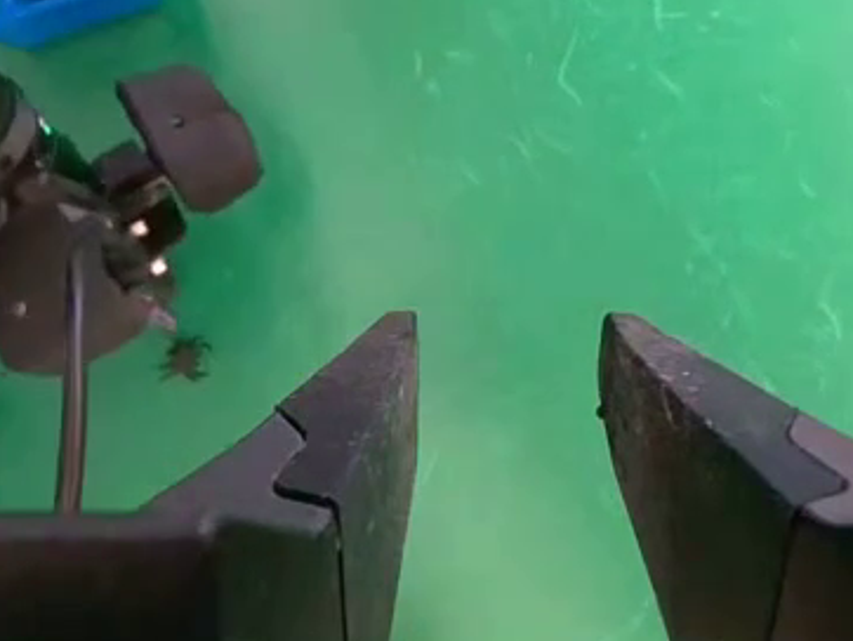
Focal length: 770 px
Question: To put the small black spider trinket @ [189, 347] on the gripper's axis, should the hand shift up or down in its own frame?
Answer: You'd move down.

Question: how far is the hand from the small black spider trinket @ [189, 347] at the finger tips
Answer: 0.347 metres from the fingertips.

